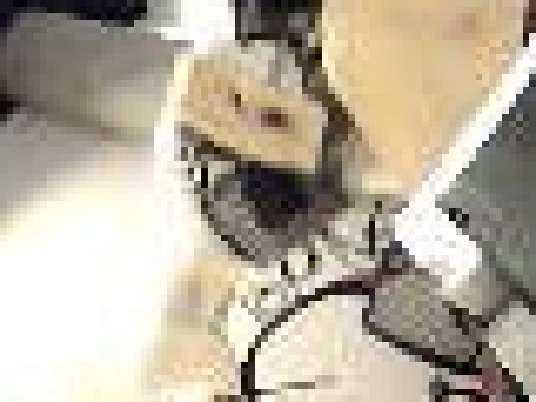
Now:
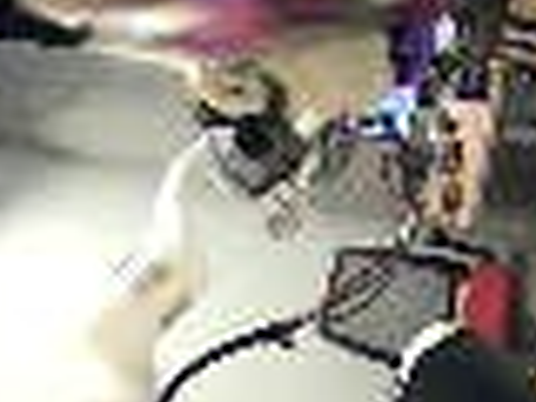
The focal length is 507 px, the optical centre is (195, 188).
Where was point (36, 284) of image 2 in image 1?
[85, 255]
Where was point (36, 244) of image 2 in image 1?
[86, 215]
